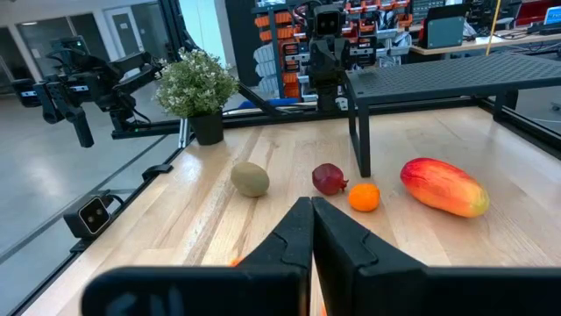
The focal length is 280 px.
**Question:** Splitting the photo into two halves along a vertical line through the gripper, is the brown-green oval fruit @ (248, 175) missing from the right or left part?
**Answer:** Right

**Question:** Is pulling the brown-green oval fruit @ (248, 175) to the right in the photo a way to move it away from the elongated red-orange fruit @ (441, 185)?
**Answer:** No

